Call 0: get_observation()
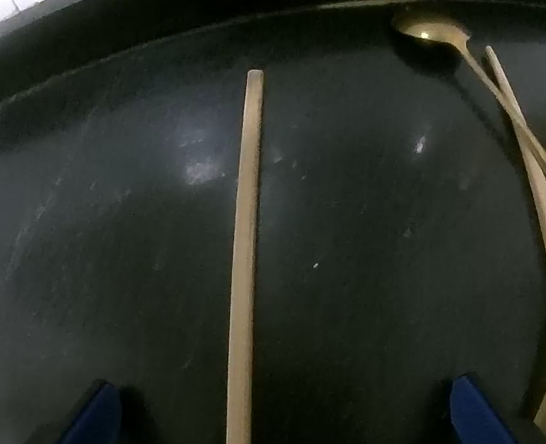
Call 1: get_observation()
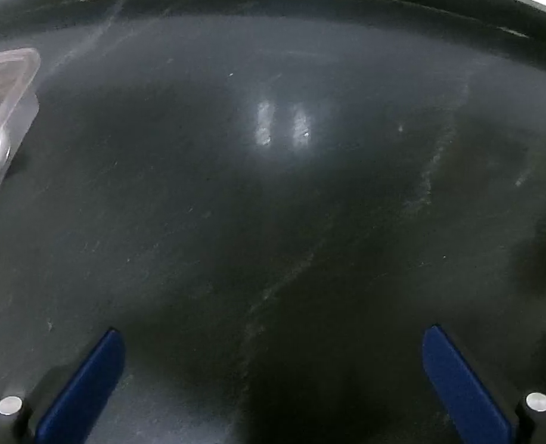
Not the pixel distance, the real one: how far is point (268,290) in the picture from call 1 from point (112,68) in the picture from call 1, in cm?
My estimate is 21.0 cm.
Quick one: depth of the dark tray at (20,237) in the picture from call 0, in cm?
It's roughly 13.1 cm from the lens.
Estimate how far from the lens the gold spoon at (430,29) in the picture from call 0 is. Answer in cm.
Roughly 17.0 cm from the viewpoint.
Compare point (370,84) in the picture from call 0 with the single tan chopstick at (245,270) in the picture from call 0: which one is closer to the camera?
That's the single tan chopstick at (245,270) in the picture from call 0.
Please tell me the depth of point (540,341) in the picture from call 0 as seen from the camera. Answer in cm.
Roughly 10.7 cm from the viewpoint.
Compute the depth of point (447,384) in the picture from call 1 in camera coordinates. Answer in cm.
Roughly 9.2 cm from the viewpoint.
